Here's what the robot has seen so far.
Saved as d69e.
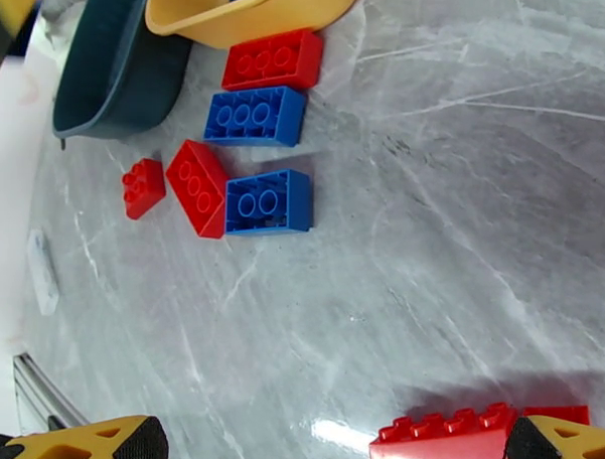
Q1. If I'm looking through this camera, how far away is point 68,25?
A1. 41 centimeters

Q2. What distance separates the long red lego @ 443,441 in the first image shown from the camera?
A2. 15 centimeters

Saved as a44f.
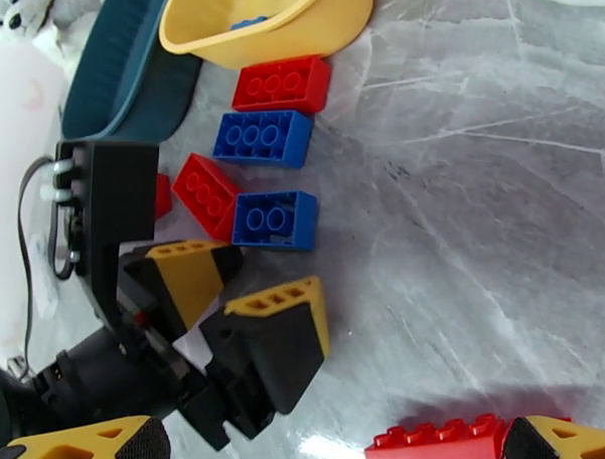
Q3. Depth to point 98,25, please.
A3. 39 centimeters

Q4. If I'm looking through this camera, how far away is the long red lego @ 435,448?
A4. 16 centimeters

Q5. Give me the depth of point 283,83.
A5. 26 centimeters

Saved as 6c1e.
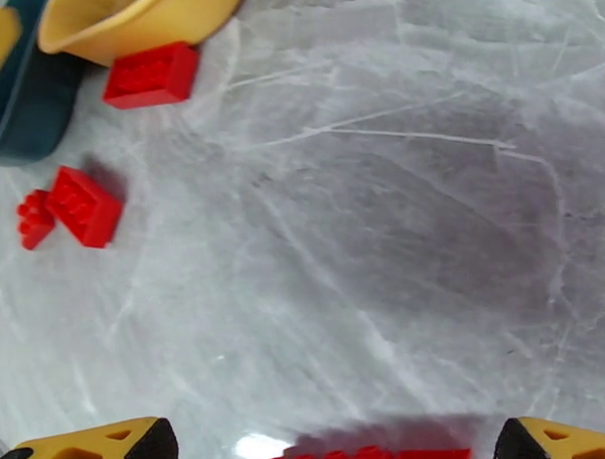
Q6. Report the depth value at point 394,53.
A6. 19 centimeters

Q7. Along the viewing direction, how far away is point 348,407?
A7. 18 centimeters

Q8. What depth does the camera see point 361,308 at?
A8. 18 centimeters

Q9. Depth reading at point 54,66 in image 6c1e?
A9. 27 centimeters

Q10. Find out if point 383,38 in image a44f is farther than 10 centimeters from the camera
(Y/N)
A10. Y

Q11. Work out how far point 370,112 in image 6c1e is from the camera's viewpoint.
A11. 19 centimeters

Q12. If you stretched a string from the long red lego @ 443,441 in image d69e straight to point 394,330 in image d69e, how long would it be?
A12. 7 centimeters

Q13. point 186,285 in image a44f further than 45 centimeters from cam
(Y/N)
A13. N

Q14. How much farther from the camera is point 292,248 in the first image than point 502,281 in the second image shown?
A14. 6 centimeters

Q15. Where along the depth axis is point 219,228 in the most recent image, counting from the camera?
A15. 22 centimeters

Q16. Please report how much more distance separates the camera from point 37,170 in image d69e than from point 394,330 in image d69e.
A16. 35 centimeters

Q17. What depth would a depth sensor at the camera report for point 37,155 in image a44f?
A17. 62 centimeters

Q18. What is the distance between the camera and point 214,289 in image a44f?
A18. 27 centimeters

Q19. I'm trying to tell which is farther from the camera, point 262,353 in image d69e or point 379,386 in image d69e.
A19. point 262,353 in image d69e

